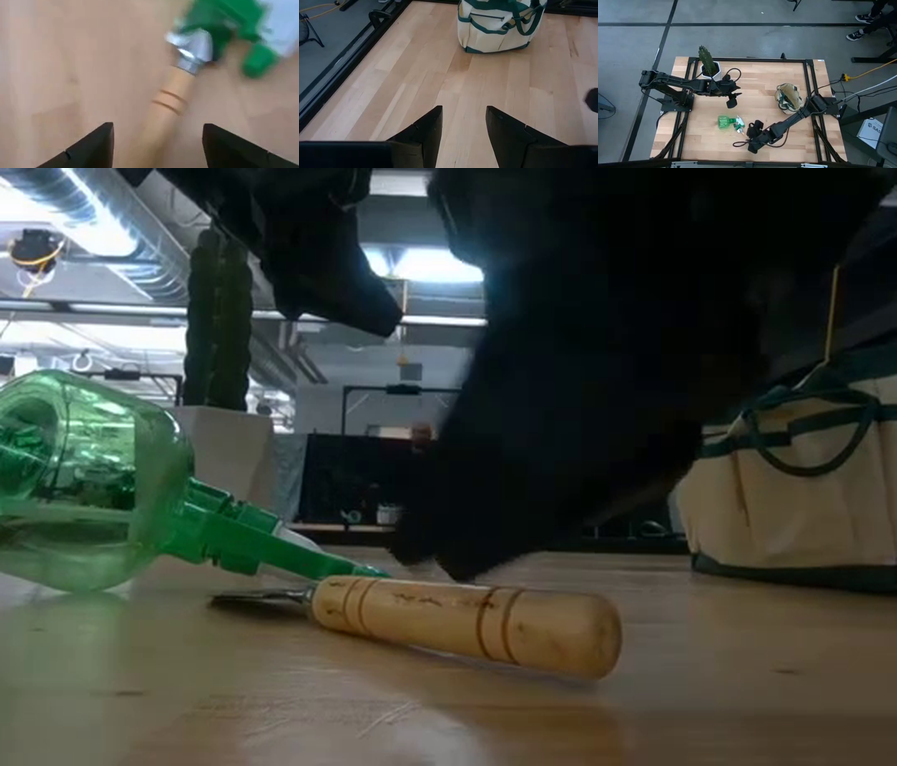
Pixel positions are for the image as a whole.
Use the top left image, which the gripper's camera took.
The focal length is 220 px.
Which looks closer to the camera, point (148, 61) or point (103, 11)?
point (148, 61)

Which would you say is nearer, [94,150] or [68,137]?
[94,150]

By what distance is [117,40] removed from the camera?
163mm

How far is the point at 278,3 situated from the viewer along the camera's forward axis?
0.431 ft

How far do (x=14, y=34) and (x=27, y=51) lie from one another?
2.4cm

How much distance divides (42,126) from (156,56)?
0.09m

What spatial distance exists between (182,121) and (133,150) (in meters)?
0.03

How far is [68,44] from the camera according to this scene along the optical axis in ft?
0.55

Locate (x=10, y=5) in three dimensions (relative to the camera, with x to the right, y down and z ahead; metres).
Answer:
(-0.123, -0.070, 0.195)

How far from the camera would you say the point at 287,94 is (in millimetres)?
130

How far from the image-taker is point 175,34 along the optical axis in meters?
0.15

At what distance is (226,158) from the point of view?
0.272 ft

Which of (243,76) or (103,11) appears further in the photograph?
(103,11)

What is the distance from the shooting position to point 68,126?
0.14 m

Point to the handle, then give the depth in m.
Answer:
(158,120), 0.127 m

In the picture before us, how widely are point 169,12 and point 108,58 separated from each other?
5.5 cm

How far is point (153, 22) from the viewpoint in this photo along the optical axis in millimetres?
163

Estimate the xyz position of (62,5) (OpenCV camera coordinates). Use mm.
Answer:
(-72, -65, 184)
